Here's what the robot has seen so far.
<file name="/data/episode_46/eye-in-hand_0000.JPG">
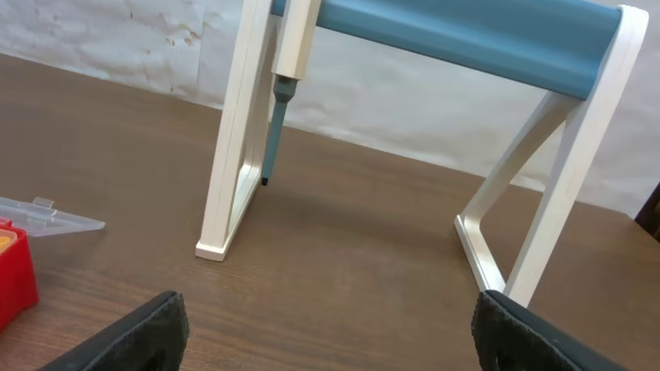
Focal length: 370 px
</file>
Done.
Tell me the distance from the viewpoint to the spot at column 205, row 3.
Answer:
541 millimetres
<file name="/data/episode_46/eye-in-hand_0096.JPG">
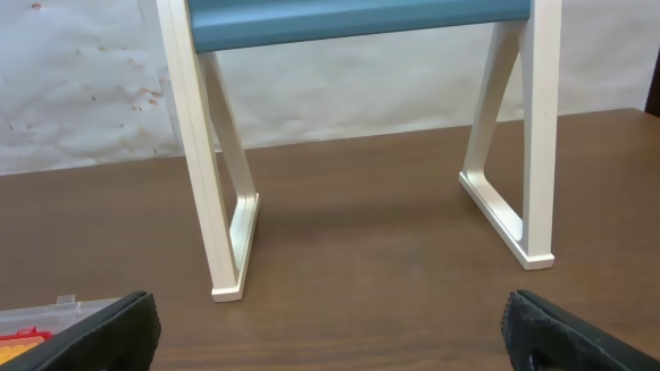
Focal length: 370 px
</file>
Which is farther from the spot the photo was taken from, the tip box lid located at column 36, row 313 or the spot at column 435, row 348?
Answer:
the tip box lid located at column 36, row 313
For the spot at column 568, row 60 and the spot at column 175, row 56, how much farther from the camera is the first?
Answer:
323 millimetres
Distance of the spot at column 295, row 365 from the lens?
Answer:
278 millimetres
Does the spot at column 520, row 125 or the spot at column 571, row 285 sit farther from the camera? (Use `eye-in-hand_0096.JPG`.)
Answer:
the spot at column 520, row 125
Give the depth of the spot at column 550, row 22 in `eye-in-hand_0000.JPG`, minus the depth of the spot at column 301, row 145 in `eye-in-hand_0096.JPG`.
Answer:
-345 millimetres
